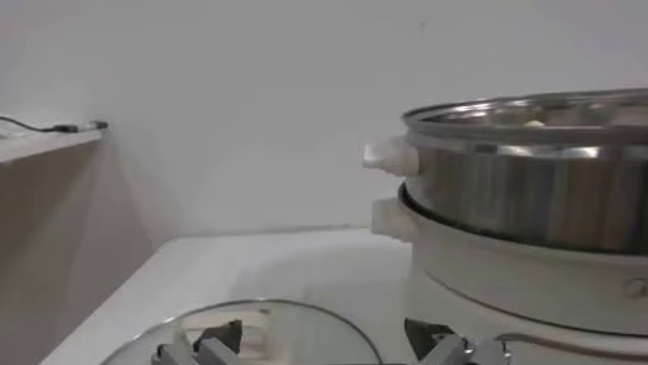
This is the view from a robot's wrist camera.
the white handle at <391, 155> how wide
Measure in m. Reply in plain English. The width across the white handle at <391, 155> works out to 0.045 m.
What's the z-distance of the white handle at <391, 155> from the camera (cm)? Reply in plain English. The white handle at <391, 155> sits 33.4 cm from the camera.
